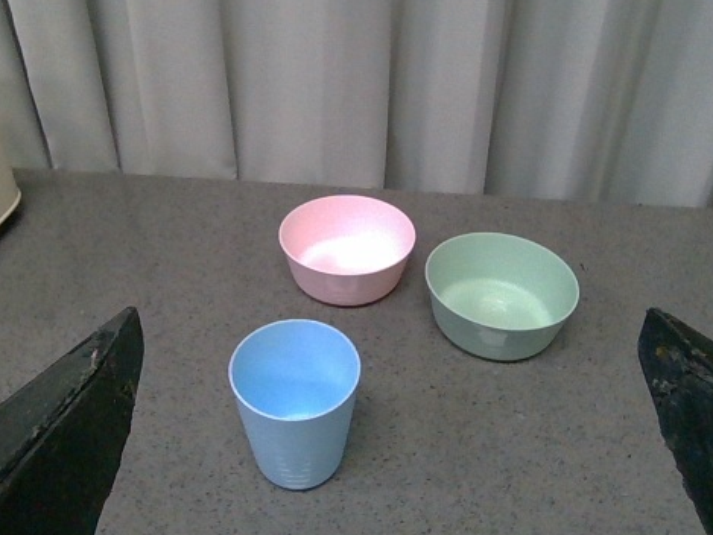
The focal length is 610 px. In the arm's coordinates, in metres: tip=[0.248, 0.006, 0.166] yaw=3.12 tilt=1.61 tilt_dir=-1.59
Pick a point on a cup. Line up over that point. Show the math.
Cup: pixel (292, 371)
Going straight down, the gripper lands: below the image
Error right in the image: about -0.041 m
Error up in the image: about 0.220 m
Image right, in the arm's axes = (cos(yaw), sin(yaw)) = (cos(3.12), sin(3.12)) = (-1.000, 0.022)
Image up, in the arm's axes = (-sin(yaw), cos(yaw)) = (-0.022, -1.000)
Move = error right * image right + error up * image up = -0.041 * (-1.000, 0.022) + 0.220 * (-0.022, -1.000) = (0.036, -0.221) m
New position = tip + move = (0.248, 0.006) + (0.036, -0.221) = (0.284, -0.215) m
Length of the move = sqrt(0.036^2 + (-0.221)^2) = 0.224 m
Lined up already (within 0.02 m)? 0.224 >= 0.02, so no
